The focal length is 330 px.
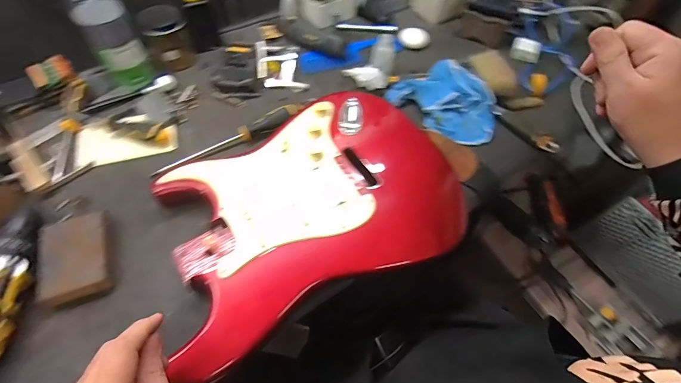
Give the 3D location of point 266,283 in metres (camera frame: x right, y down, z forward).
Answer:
(-0.086, 0.107, 0.389)

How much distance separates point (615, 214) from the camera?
79.5 centimetres

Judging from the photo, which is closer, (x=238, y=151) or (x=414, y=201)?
(x=414, y=201)

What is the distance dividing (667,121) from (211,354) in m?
0.50

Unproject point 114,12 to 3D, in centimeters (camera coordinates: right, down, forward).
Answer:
(-34.9, -27.6, 51.6)

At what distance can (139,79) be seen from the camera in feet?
2.07

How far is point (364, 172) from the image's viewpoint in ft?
1.58

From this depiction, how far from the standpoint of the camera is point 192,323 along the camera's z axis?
0.40 metres

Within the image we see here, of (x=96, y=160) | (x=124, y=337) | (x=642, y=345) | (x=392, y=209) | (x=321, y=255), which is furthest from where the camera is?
(x=642, y=345)

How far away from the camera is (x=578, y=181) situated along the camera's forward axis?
3.377ft

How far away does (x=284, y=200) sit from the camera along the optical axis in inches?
17.73

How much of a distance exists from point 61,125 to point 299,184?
40.6 centimetres

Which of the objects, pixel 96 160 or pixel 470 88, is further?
pixel 470 88

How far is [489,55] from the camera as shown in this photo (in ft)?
2.10

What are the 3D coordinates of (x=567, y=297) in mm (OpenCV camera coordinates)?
(556, 260, 819)

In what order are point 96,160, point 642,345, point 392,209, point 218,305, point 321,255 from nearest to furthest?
1. point 218,305
2. point 321,255
3. point 392,209
4. point 96,160
5. point 642,345

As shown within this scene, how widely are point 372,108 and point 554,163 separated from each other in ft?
2.60

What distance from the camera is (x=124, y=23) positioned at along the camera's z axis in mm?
537

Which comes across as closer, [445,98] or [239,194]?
[239,194]

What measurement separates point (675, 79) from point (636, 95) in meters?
0.03

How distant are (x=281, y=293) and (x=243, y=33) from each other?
581 mm

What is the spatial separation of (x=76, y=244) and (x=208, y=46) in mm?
425

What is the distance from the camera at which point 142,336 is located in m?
0.28
